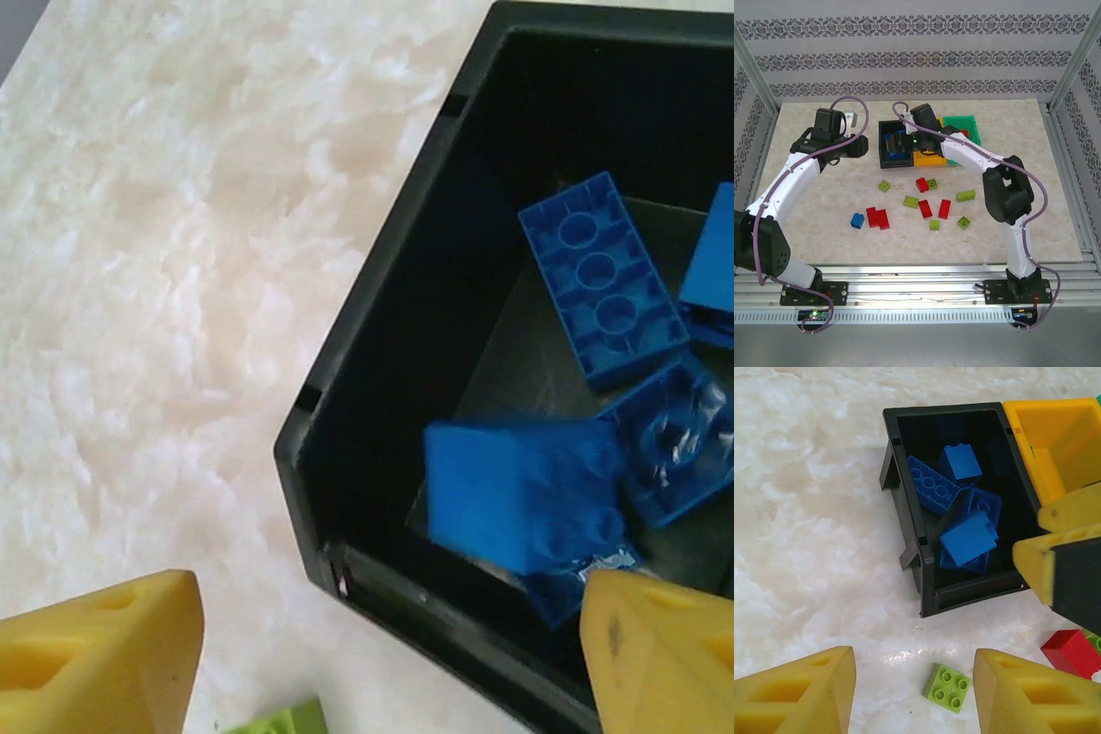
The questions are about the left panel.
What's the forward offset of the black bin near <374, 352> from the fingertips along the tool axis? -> 8.3 centimeters
